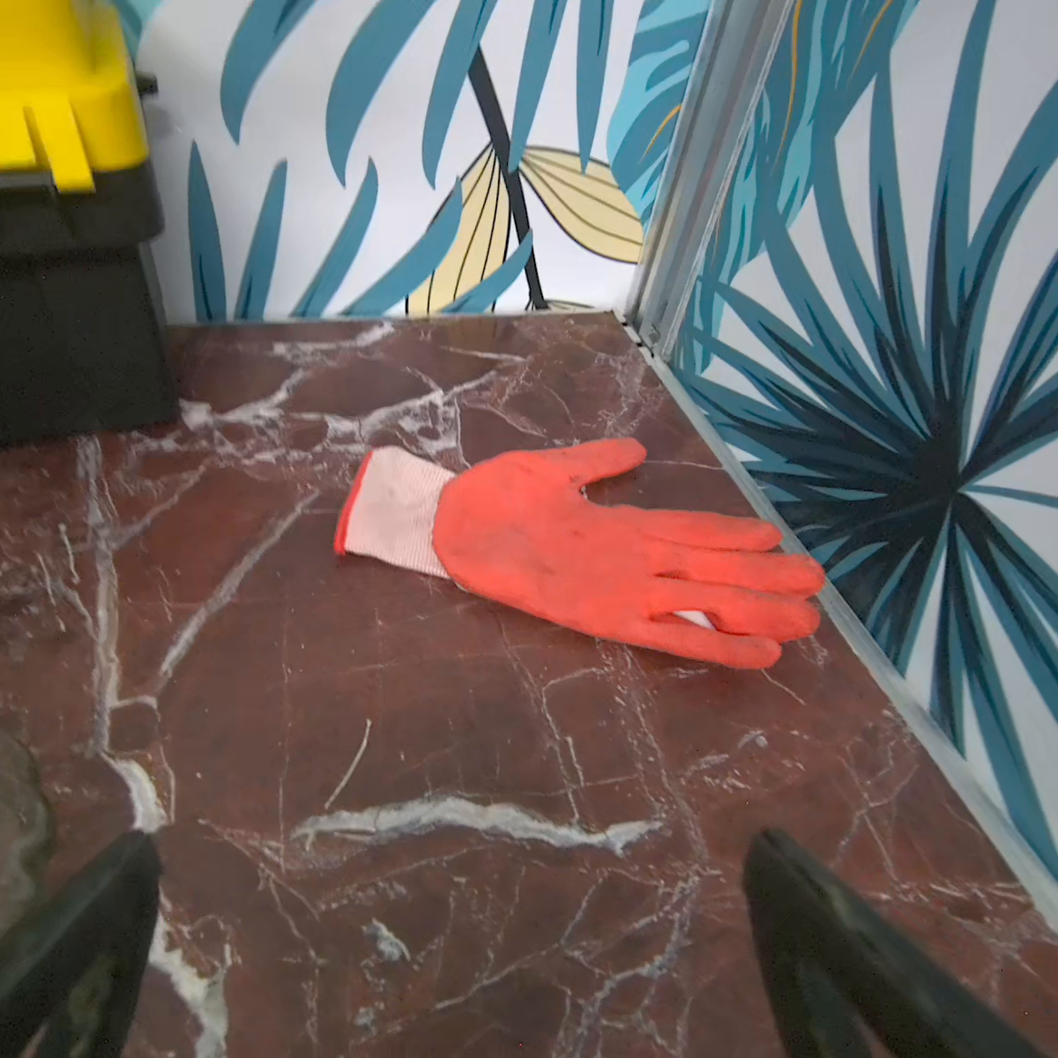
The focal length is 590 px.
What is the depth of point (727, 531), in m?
0.301
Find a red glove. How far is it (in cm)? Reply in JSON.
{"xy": [588, 549], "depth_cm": 28.9}
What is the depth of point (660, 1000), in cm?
18.4
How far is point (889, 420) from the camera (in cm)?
32.1
